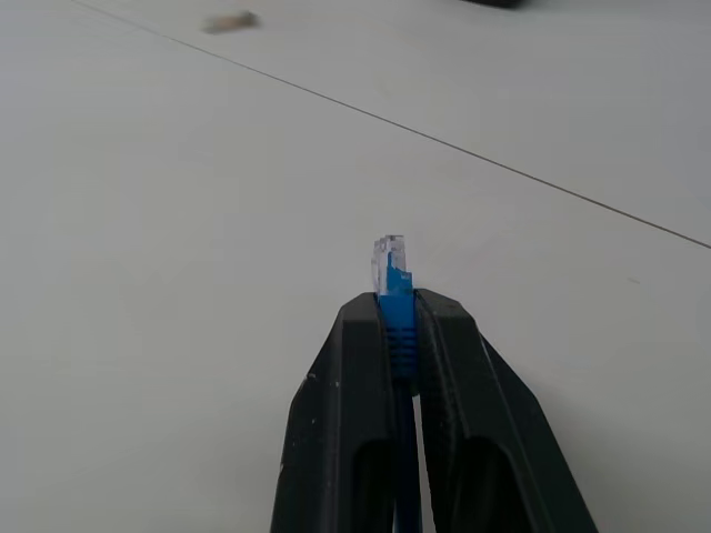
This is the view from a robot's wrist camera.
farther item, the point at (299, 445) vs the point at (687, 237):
The point at (687, 237)
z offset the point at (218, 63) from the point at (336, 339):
16.5 centimetres
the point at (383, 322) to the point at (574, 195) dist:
12.4 centimetres
